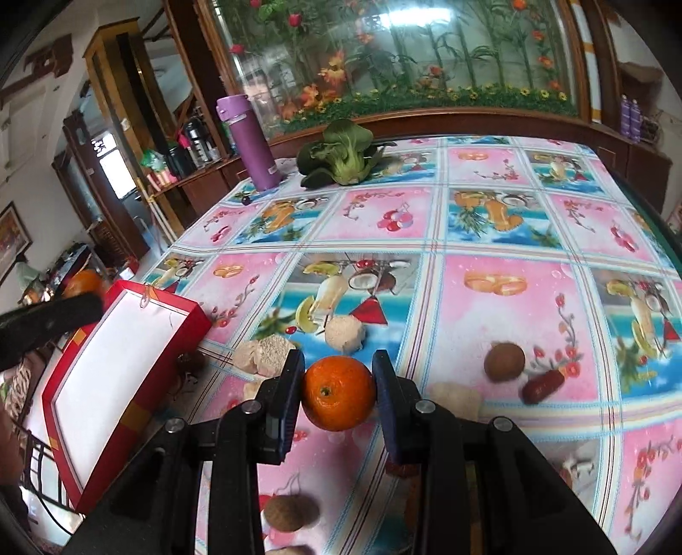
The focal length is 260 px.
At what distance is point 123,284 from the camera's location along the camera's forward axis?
323 mm

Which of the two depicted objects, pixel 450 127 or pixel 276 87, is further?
pixel 276 87

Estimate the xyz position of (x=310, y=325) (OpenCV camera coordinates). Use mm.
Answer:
(-22, 29, 203)

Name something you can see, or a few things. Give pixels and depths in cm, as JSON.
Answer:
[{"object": "red date", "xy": [544, 387], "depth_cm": 10.4}, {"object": "box", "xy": [141, 406], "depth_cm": 15.8}]

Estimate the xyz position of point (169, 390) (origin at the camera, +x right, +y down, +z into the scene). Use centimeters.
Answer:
(-15.1, 9.1, 18.8)

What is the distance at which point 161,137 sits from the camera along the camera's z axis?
59.56 inches

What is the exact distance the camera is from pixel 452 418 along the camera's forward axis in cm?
6.9

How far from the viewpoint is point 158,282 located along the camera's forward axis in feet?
1.11

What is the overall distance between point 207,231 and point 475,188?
438 millimetres

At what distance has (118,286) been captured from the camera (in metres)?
0.32

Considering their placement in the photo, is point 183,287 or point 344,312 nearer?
point 344,312

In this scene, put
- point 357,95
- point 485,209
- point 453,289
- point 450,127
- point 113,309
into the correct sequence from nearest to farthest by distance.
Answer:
1. point 453,289
2. point 485,209
3. point 113,309
4. point 450,127
5. point 357,95

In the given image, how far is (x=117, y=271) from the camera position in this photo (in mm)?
2915

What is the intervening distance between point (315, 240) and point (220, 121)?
4.941ft

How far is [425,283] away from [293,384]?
14.3 centimetres

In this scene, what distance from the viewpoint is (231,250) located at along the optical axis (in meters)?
0.34

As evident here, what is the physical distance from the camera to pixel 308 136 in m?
1.16

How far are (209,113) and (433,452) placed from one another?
1.74m
